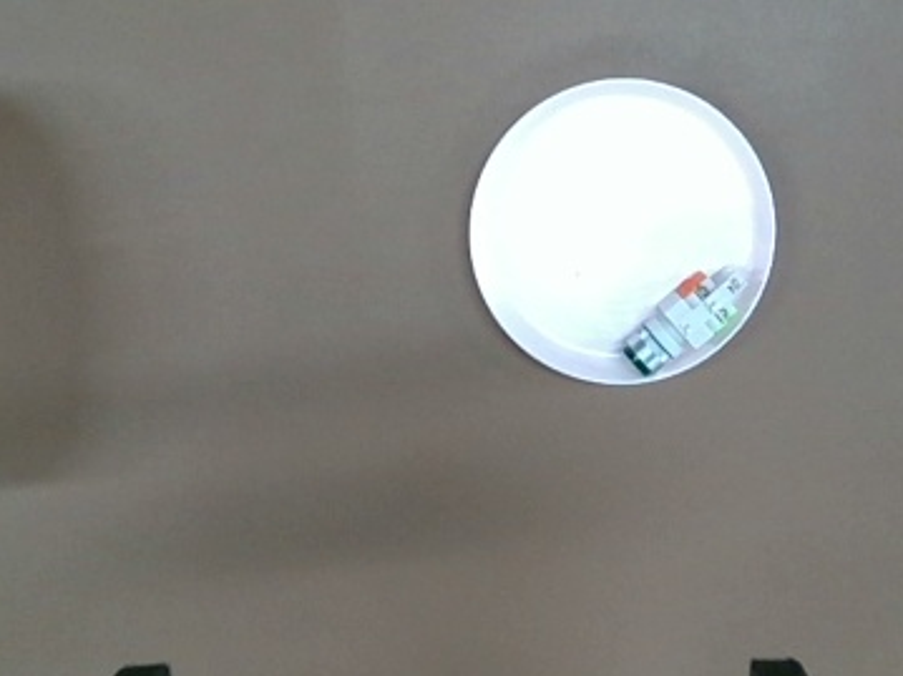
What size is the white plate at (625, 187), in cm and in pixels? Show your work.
Real size ≈ 18.4 cm
Opposite edges: (622, 81), (622, 383)
Size in the image = 383 - 81 = 302 px
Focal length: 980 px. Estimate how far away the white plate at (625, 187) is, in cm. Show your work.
Depth = focal length * real size / size in the image = 980 * 18.4 / 302 = 59.7 cm
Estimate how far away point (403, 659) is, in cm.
65.4
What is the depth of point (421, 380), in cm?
62.3
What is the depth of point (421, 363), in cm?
62.2
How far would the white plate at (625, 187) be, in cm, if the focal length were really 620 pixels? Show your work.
Depth = focal length * real size / size in the image = 620 * 18.4 / 302 = 37.8 cm
